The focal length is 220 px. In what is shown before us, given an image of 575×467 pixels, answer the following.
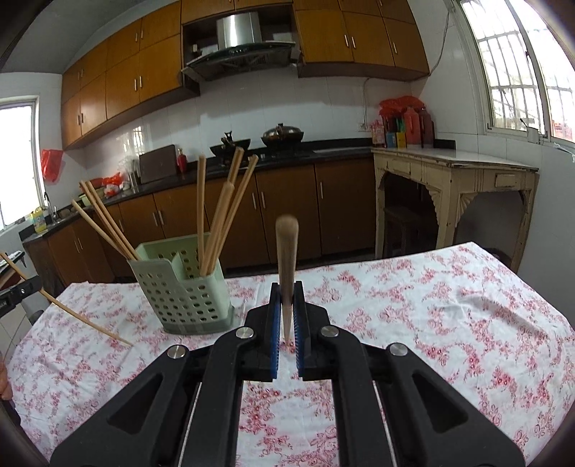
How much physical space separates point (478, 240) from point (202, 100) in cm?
251.5

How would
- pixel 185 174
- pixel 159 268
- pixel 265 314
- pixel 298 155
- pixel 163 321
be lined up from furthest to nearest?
pixel 185 174 > pixel 298 155 > pixel 163 321 > pixel 159 268 > pixel 265 314

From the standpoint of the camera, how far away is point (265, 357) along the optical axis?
67 mm

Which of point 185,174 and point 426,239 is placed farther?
point 185,174

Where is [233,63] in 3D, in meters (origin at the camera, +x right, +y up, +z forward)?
(-0.410, 1.296, 1.295)

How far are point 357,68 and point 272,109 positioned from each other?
32.02 inches

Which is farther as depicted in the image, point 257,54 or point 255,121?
point 255,121

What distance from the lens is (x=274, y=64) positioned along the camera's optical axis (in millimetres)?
1471

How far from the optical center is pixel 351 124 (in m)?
1.755

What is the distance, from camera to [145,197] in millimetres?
1362

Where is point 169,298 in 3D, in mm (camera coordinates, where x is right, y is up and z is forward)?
(-170, -94, 278)

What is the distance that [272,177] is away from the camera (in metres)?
1.372

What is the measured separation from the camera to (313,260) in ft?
5.393

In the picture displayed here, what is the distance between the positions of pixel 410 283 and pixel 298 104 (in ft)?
5.899

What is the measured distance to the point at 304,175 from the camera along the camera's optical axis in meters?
1.375

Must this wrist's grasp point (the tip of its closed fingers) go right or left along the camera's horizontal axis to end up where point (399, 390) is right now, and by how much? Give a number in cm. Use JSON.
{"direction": "right", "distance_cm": 3.3}

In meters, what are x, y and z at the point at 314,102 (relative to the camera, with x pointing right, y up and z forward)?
(0.237, 1.137, 1.682)

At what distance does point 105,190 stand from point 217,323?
2.266 m

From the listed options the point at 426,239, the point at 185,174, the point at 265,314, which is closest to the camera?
the point at 265,314

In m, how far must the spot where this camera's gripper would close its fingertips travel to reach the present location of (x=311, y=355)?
0.060

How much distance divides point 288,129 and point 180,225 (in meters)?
1.025

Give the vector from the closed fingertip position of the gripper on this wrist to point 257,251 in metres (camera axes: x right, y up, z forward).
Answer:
(-0.214, -0.092, 1.447)

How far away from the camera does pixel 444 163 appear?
23.71 inches

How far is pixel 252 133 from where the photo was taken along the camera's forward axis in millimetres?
1764

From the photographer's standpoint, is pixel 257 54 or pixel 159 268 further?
pixel 257 54

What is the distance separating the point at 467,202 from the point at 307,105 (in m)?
1.537

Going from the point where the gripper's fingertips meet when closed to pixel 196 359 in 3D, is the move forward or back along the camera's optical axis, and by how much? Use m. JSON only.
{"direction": "back", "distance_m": 0.062}
